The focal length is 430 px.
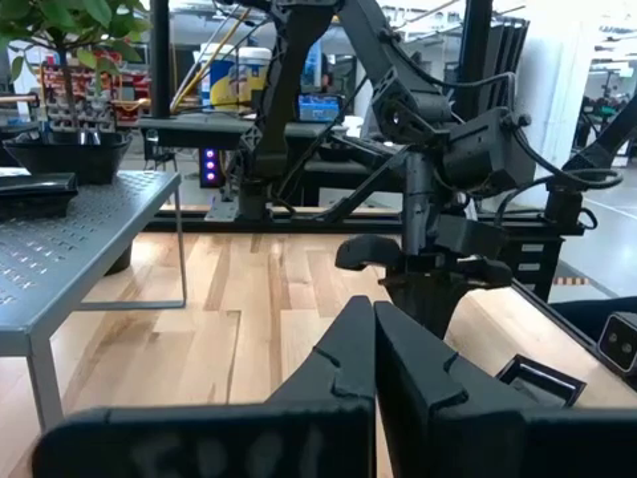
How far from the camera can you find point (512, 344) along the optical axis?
1.528 ft

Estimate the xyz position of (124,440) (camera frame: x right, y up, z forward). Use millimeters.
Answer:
(-16, -17, 36)

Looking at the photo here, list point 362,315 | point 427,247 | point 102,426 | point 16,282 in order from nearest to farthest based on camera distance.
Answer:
point 102,426 → point 362,315 → point 16,282 → point 427,247

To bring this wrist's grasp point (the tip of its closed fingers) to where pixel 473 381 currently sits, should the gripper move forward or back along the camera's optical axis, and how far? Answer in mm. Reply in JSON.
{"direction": "back", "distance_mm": 44}

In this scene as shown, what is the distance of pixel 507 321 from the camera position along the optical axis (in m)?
0.51

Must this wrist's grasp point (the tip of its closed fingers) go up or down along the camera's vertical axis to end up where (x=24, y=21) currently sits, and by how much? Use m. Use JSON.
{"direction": "up", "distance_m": 0.262}

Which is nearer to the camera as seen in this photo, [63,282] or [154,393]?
[63,282]

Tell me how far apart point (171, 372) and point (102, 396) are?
0.06 metres

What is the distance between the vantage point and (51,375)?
18.7cm

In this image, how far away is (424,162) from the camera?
394mm

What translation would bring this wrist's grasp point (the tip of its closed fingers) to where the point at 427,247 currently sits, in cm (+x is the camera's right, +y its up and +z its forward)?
(8.5, 1.2, 27.9)

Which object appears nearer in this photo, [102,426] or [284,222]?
[102,426]

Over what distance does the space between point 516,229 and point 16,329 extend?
77.3 cm

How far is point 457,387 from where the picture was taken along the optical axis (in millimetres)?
63

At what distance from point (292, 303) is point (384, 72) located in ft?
0.95

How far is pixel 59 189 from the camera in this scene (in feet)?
1.08

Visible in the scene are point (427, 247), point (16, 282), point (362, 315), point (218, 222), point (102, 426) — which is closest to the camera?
point (102, 426)

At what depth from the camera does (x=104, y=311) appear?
1.700 feet

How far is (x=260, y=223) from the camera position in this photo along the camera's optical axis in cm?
78.8

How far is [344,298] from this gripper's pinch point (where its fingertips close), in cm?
45.2

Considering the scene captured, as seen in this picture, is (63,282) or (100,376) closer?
(63,282)

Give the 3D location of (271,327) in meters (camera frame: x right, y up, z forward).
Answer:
(-0.053, -0.101, 0.495)

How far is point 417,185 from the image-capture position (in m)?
0.39

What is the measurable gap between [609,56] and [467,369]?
4.42 meters

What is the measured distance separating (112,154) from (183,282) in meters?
0.19

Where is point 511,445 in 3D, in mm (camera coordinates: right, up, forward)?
(19, -20, 40)

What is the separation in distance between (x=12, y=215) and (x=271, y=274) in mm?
338
